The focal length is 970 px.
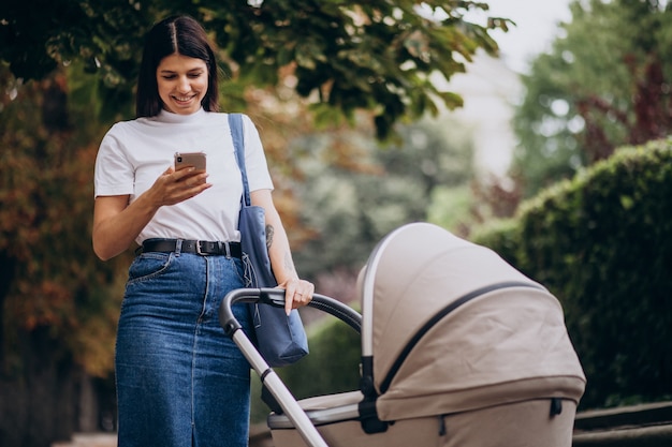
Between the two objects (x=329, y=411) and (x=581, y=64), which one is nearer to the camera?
(x=329, y=411)

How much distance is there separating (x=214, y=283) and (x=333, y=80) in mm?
3207

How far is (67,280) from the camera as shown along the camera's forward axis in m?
11.0

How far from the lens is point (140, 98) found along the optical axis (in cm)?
355

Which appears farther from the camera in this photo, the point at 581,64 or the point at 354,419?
the point at 581,64

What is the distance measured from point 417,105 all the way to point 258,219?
3283 millimetres

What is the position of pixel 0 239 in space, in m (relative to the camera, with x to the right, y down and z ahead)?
(-3.49, 0.17, 10.09)

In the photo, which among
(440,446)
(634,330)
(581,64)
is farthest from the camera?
(581,64)

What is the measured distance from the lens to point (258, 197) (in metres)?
3.53

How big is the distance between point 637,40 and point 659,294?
21.2 meters

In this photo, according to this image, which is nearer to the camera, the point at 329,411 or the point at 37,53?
the point at 329,411

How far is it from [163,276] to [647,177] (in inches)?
156

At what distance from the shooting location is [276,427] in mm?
3244

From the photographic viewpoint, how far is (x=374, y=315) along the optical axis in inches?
120

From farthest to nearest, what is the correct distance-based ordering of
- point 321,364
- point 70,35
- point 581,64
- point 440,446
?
point 581,64, point 321,364, point 70,35, point 440,446

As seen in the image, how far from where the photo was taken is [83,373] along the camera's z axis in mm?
19812

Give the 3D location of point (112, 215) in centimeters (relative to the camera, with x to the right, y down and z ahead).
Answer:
(-76, -3, 331)

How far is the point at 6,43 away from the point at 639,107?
26.2ft

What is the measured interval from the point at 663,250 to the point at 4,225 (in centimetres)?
681

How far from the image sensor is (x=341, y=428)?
10.0 ft

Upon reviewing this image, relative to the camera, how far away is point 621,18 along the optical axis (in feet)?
85.0

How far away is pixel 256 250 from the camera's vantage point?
11.1 feet

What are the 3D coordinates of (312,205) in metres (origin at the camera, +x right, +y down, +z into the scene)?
(-0.88, -0.69, 36.81)
